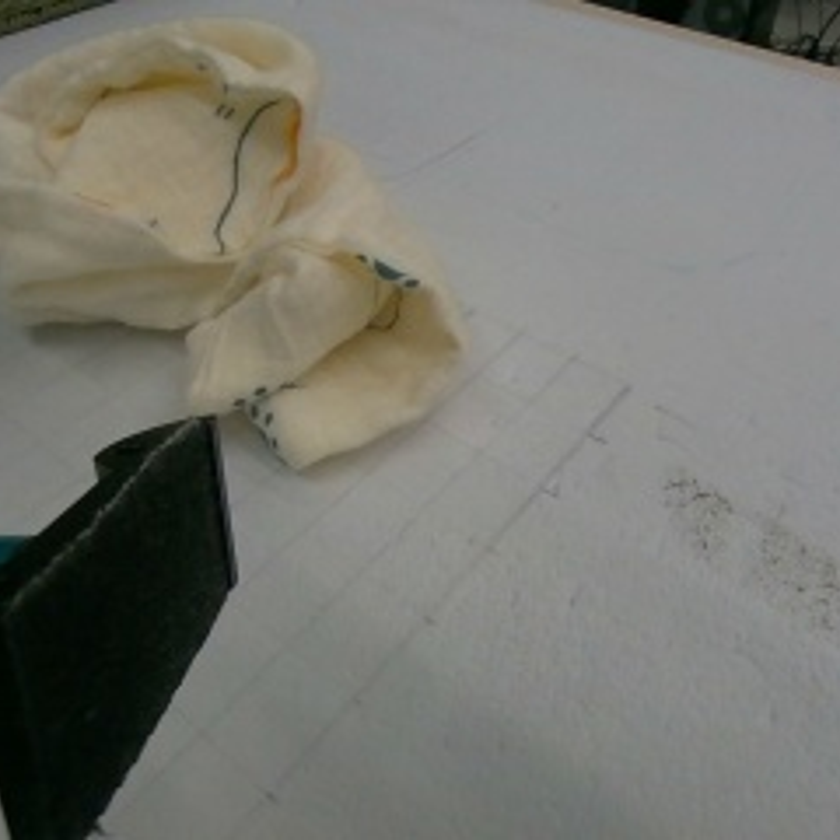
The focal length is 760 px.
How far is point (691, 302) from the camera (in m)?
0.256
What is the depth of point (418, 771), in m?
0.150
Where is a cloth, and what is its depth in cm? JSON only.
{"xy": [197, 211], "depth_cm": 21.9}
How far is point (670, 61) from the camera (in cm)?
39.6
